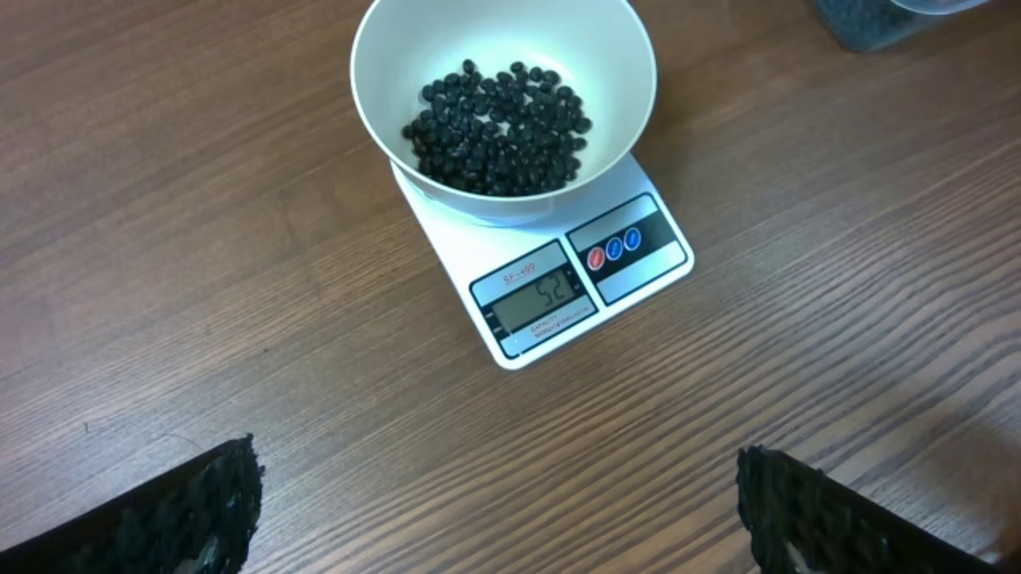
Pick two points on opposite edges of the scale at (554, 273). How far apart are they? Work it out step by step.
Physical span ≈ 14.9 cm
Edges: (448, 272), (640, 168)
Apparent span = √((640 - 448)² + (272 - 168)²) = 218 px
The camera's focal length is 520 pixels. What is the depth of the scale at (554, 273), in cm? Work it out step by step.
Distance = focal length · physical span / apparent span = 520 · 14.9 / 218 = 35.5 cm
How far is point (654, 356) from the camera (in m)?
0.345
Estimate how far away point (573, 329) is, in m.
0.330
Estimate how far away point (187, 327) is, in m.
0.335
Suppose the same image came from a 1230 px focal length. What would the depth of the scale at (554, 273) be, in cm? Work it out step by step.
Distance = focal length · physical span / apparent span = 1230 · 14.9 / 218 = 84.1 cm
